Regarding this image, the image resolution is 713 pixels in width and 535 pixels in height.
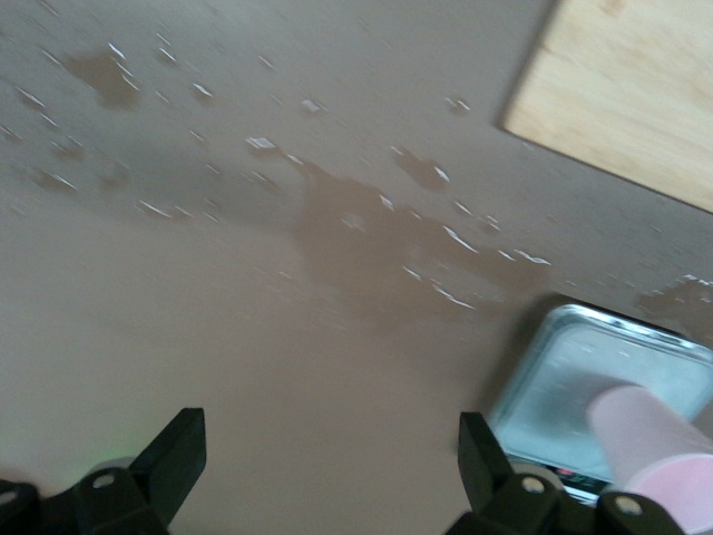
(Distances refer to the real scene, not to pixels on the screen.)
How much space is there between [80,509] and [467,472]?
0.106 meters

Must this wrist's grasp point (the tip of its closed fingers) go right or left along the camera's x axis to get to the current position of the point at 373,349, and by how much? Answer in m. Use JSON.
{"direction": "right", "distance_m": 0.023}

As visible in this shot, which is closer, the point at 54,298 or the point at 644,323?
the point at 644,323

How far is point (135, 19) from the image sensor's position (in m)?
0.307

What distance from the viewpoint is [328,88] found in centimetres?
31.5

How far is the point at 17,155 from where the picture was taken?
0.357 m

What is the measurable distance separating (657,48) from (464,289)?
0.212 metres

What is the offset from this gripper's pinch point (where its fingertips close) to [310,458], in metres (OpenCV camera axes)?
(-0.044, 0.142, 0.307)

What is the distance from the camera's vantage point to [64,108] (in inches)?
13.29

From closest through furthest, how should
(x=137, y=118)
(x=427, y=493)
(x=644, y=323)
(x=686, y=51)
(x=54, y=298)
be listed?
1. (x=686, y=51)
2. (x=137, y=118)
3. (x=644, y=323)
4. (x=54, y=298)
5. (x=427, y=493)

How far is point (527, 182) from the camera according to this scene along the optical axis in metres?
0.331

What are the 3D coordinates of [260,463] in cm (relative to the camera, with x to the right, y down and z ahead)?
(-11.2, 21.3, 48.1)

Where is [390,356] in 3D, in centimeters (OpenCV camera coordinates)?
(2.9, 7.9, 40.7)

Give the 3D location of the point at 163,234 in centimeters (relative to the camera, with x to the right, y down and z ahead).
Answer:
(-17.2, -3.3, 37.5)

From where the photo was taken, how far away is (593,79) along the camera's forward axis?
0.948 feet

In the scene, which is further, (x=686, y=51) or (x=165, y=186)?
(x=165, y=186)

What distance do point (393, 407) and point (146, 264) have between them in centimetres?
27.1

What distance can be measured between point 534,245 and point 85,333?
43.1cm

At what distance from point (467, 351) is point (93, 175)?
360 mm

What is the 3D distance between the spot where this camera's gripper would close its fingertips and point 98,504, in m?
0.085

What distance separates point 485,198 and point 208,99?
226 mm

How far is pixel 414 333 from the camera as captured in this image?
0.395 meters

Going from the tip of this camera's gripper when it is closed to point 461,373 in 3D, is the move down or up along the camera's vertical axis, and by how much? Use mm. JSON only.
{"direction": "down", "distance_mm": 34}

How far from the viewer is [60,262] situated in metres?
0.396

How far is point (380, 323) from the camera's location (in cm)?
39.4

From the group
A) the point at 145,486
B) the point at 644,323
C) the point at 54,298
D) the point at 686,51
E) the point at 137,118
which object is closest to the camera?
the point at 145,486
